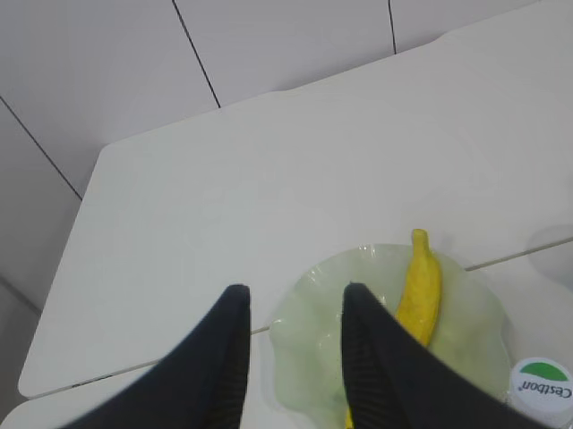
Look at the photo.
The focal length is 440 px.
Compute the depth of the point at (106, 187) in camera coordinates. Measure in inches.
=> Estimated at 34.5 in.
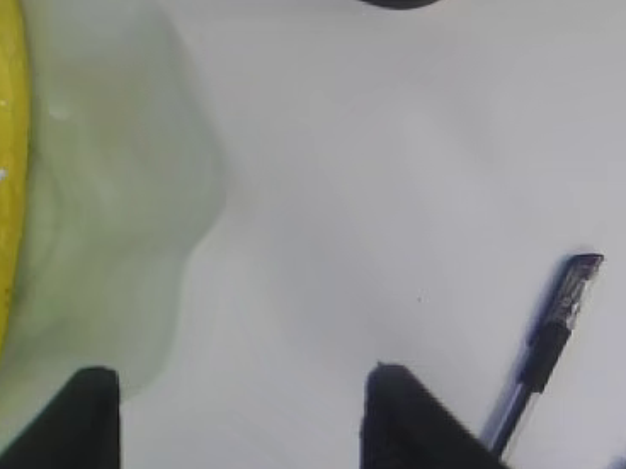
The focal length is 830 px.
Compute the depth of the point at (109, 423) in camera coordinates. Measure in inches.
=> Estimated at 4.2 in.
